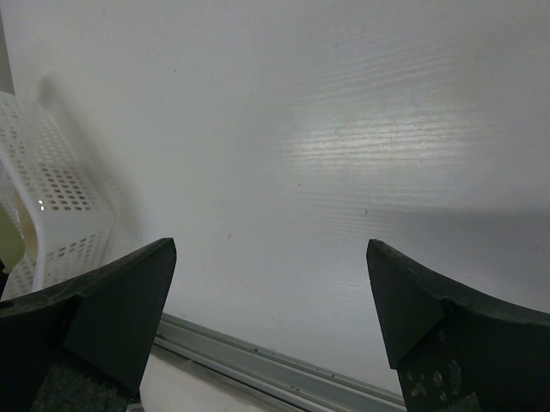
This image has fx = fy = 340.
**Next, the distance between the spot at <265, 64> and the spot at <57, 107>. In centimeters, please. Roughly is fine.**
43 cm

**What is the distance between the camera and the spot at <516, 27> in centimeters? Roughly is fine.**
17 cm

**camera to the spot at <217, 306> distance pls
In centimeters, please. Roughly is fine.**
36 cm

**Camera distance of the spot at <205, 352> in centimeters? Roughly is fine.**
39 cm

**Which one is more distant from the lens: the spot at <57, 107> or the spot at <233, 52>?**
The spot at <57, 107>

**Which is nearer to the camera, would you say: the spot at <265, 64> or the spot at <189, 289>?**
The spot at <265, 64>

